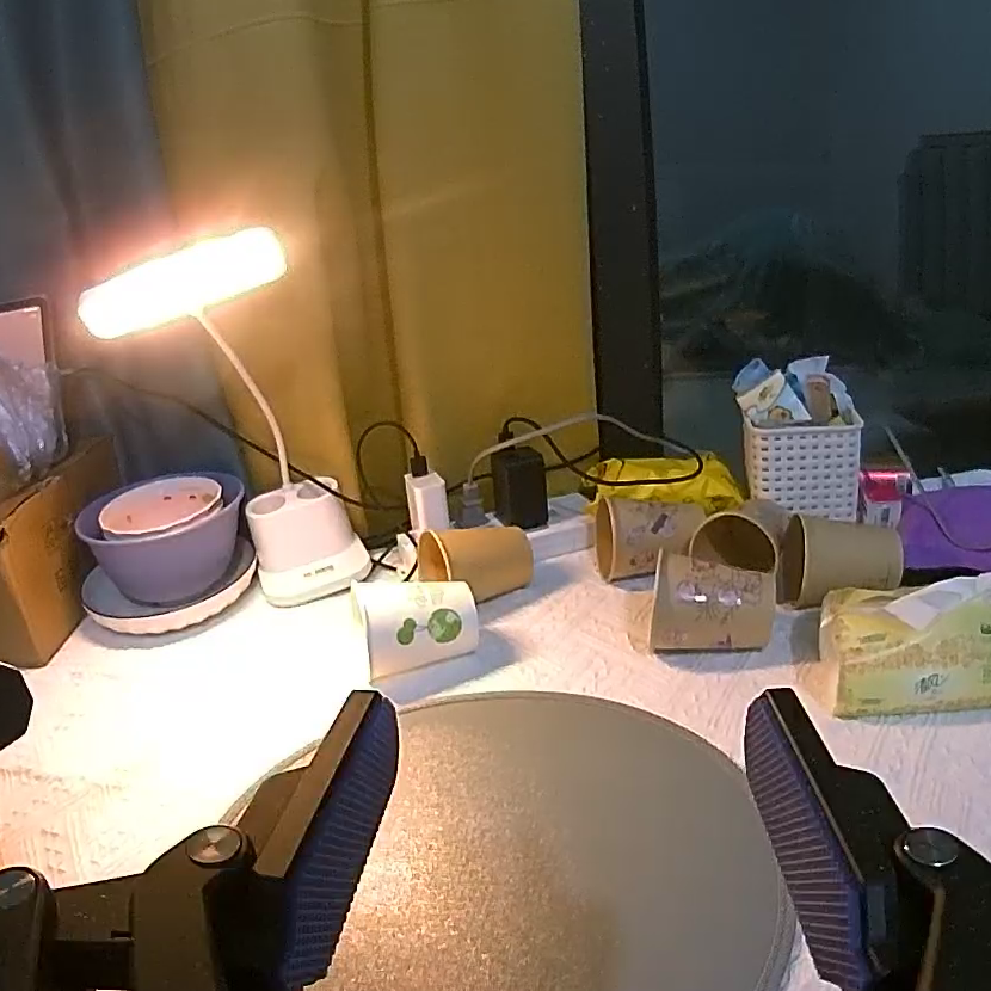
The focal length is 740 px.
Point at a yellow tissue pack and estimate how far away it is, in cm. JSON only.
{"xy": [881, 663], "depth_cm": 40.6}
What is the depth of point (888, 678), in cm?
40.5
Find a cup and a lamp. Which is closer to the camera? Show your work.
Cup: pixel (411, 625), depth ≈ 48.6 cm
Lamp: pixel (312, 554), depth ≈ 64.2 cm
Compare the depths: 48.6 < 64.2
Closer to the camera: cup
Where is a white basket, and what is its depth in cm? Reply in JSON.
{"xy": [802, 468], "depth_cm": 60.4}
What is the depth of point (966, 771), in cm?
36.3
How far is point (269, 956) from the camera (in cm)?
6.3
